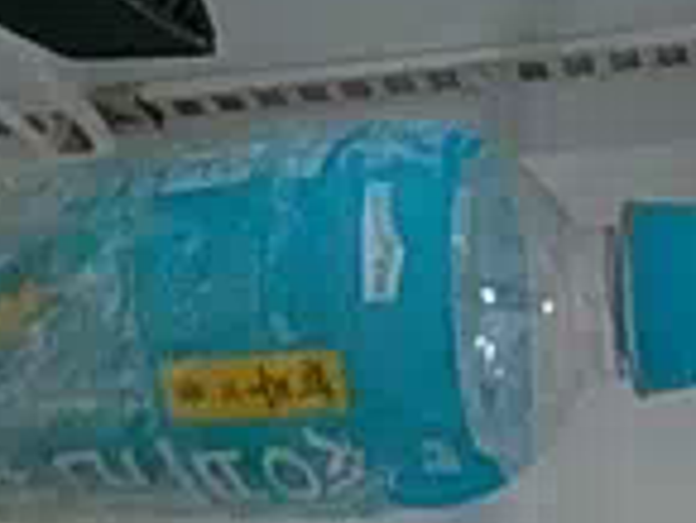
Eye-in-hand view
Input: What depth would a depth sensor at the camera report for the blue bottle at column 280, row 256?
Output: Approx. 15.7 centimeters.
Input: What depth would a depth sensor at the camera report for the spot at pixel column 295, row 122?
Output: Approx. 35.5 centimeters.
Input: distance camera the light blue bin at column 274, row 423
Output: Not found.
